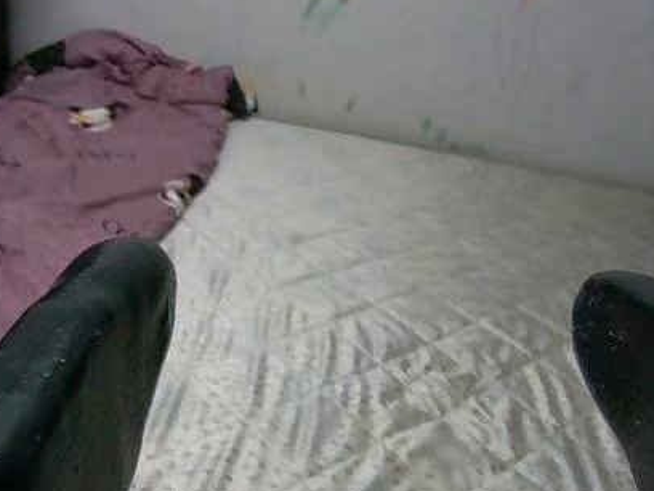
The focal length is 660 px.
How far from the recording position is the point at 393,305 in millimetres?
873

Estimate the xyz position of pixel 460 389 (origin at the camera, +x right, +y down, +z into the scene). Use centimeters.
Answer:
(15.2, 16.3, 74.0)

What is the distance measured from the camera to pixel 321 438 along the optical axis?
0.636 metres

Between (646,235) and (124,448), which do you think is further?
(646,235)

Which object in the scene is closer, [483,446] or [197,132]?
[483,446]

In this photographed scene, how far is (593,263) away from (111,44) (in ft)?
3.468

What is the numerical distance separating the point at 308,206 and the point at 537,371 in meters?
0.481

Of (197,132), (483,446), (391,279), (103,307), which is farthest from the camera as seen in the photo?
(197,132)

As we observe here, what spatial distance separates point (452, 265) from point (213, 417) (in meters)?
0.497

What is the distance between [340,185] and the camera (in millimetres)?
1212

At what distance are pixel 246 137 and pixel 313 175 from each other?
20.9 cm

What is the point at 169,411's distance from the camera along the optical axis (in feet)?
2.079

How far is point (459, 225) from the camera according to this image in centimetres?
114.1

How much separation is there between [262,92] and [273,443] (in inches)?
39.96

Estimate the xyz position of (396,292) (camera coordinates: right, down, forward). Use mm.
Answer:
(97, 65, 903)

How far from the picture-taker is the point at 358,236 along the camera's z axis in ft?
3.396

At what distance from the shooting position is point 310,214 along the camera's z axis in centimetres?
107.7

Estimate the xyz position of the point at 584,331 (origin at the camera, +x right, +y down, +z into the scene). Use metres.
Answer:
(0.040, 0.013, 0.099)

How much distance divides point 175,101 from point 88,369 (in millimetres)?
1332

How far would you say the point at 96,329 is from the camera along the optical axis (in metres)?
0.072

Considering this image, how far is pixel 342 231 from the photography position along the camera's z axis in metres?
1.043

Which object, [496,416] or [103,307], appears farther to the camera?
[496,416]

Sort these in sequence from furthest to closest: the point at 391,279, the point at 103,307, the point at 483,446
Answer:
the point at 391,279, the point at 483,446, the point at 103,307
